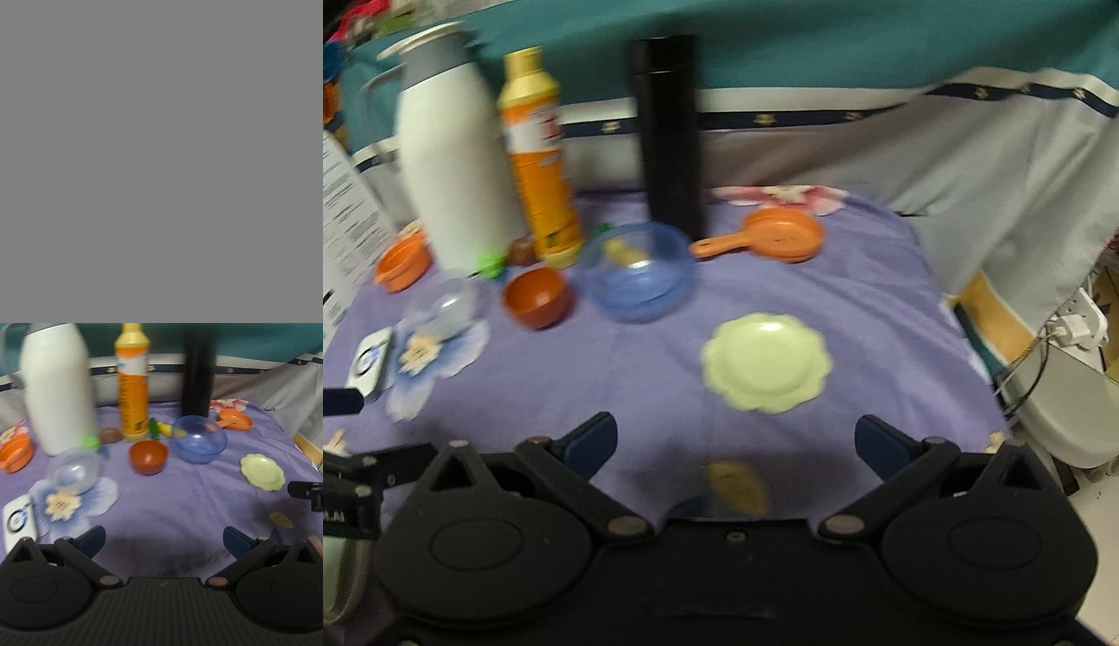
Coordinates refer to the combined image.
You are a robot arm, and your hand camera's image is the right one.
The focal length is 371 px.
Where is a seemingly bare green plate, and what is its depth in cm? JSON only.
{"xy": [767, 362], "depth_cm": 29.0}
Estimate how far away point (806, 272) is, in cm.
36.6
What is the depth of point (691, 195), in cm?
34.9
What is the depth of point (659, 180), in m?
0.333
